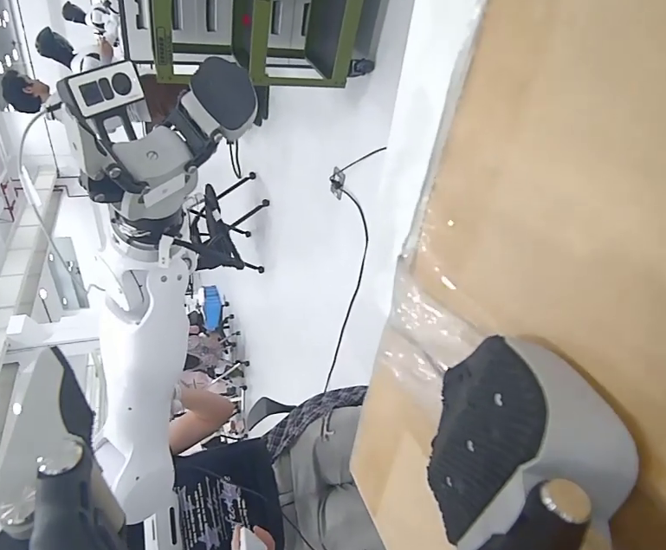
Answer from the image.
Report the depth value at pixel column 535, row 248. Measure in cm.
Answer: It's 9.3 cm away.
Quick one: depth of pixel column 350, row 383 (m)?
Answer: Estimated at 2.067 m.
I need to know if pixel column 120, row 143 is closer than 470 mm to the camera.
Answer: yes
